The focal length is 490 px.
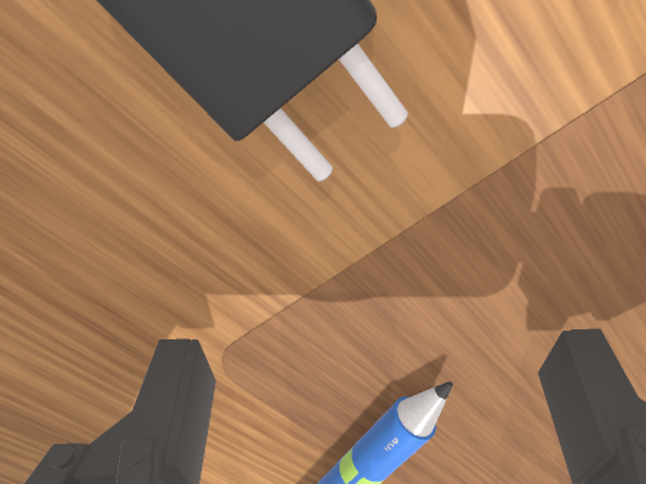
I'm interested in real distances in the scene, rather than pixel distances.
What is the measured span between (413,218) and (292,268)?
3.4 centimetres

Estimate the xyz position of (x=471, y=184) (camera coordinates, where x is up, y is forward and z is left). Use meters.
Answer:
(0.013, 0.114, -0.035)

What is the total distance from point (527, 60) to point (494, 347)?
0.271 feet

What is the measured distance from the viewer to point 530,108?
103 mm

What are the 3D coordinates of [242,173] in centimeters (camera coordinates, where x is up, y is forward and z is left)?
(1.5, 11.5, 1.8)

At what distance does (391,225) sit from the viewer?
0.121m

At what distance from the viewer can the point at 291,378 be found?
15.6 cm

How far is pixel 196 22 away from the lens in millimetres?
83

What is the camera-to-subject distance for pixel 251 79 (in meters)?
0.087

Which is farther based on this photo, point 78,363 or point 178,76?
point 78,363

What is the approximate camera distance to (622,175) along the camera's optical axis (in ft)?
0.363

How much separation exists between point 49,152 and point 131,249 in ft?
0.095

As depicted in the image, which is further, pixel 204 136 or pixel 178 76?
pixel 204 136

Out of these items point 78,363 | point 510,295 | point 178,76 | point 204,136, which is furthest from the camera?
point 78,363

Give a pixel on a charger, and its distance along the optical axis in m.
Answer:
(238, 19), 0.082 m

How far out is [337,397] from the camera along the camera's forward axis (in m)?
0.161

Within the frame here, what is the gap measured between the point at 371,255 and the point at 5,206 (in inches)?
3.54

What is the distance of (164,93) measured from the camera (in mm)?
105

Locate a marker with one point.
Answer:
(355, 476)
